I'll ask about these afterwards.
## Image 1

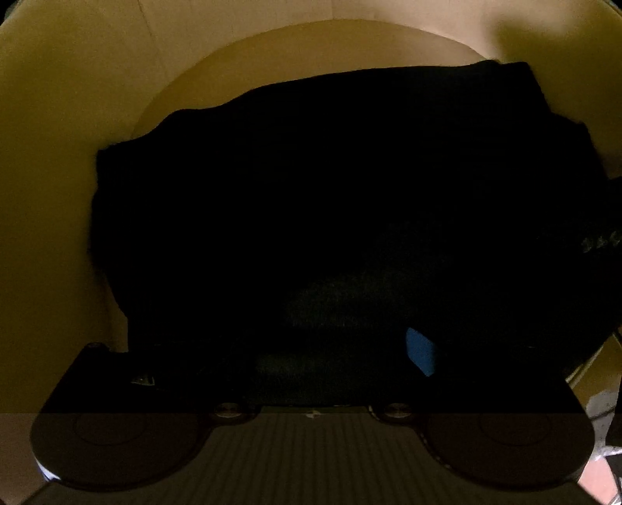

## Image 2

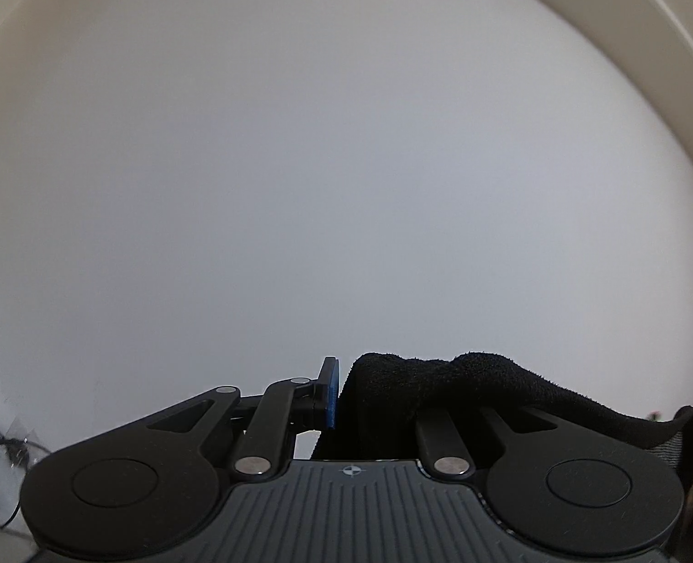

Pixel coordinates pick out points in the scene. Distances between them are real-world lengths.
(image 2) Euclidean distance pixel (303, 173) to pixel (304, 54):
0.240 meters
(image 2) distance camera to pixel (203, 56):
0.479 meters
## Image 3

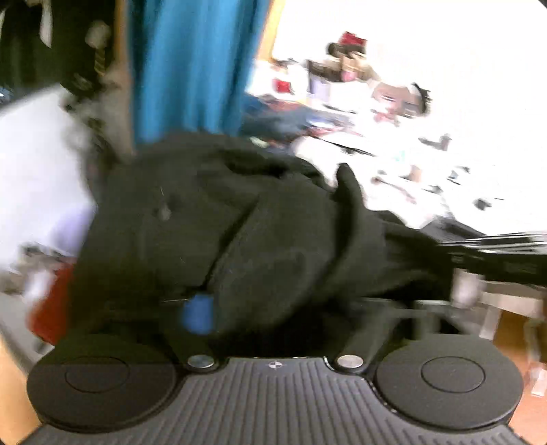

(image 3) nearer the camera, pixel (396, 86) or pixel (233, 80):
pixel (233, 80)
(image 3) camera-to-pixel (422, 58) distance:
0.586 meters
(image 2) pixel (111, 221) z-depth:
0.442 meters
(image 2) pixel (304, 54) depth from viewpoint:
0.508 meters
